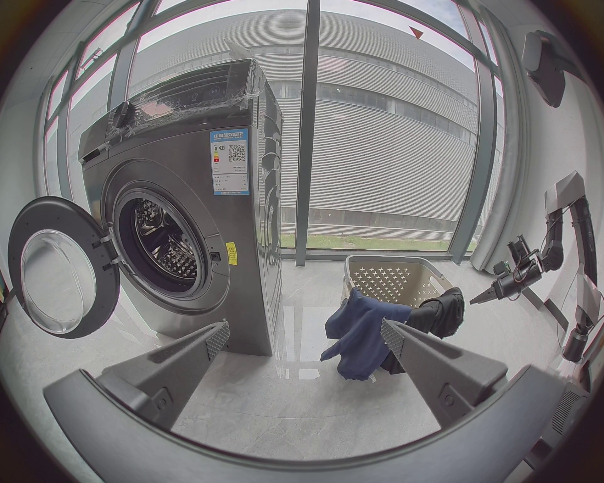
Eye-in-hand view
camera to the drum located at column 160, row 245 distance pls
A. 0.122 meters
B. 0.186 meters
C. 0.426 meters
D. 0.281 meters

C

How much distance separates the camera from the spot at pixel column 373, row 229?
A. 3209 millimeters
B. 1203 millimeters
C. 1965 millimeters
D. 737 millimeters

B

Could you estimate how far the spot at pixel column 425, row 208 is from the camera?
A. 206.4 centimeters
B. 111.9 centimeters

B

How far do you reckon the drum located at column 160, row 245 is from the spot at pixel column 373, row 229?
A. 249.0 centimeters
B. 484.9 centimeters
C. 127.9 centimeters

C

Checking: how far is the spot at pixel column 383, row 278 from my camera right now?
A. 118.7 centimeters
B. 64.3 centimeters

B

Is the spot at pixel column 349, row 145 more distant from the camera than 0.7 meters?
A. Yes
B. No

A

